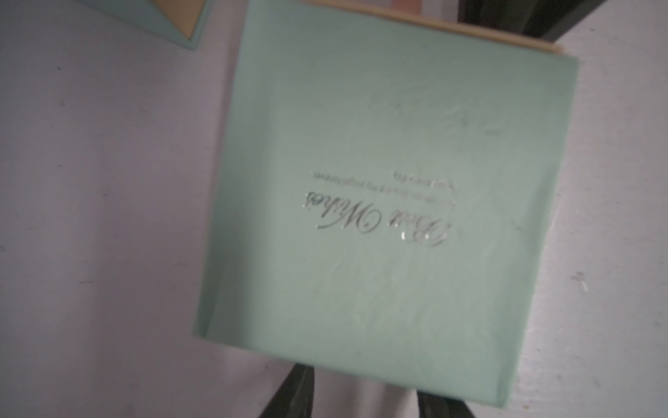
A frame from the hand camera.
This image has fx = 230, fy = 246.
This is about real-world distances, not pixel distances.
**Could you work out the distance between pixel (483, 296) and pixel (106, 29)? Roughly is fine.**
0.16 meters

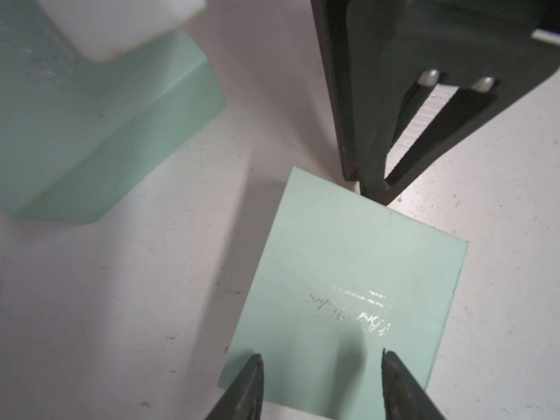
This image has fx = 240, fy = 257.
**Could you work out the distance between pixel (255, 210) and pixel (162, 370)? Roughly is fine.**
0.09 meters

